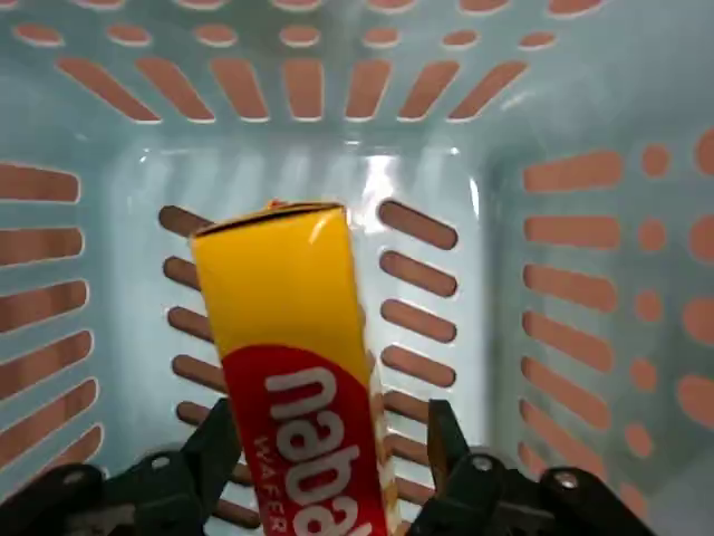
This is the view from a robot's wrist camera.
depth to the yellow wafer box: 97 mm
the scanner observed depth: can't see any scanner
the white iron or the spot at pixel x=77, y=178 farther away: no white iron in view
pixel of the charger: charger not found
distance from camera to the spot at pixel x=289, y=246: 96 mm
